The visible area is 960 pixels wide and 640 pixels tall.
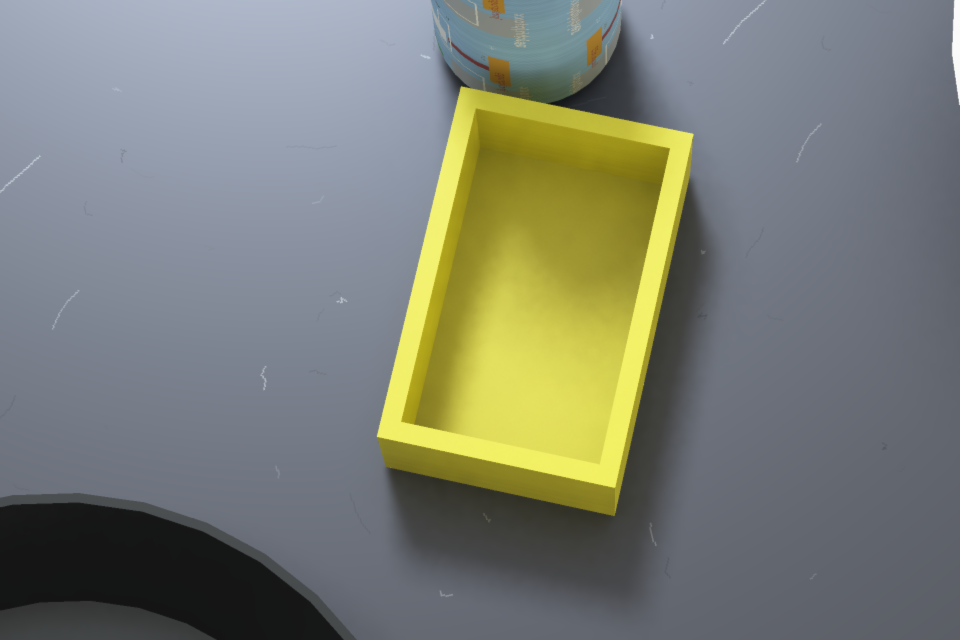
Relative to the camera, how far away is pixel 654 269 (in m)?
1.082

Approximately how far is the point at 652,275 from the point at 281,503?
0.472 ft

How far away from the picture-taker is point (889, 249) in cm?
112.7

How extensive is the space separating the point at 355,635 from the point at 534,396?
0.097 metres

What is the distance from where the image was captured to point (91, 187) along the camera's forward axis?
1142mm

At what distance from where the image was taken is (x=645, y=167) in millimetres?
1117

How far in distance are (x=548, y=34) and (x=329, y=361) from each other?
13.6cm

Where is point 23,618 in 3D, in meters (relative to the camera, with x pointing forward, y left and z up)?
(1.101, 0.147, -0.096)

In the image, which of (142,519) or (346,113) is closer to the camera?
(142,519)

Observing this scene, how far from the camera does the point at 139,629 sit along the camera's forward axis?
109.9 cm

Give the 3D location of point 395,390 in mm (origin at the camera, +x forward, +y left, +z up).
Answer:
(1074, 27, -22)

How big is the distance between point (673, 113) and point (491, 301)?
89 millimetres

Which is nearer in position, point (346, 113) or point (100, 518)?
point (100, 518)

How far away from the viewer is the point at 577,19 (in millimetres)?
1071

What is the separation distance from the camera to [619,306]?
1.122 meters

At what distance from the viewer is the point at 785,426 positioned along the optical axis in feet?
3.650
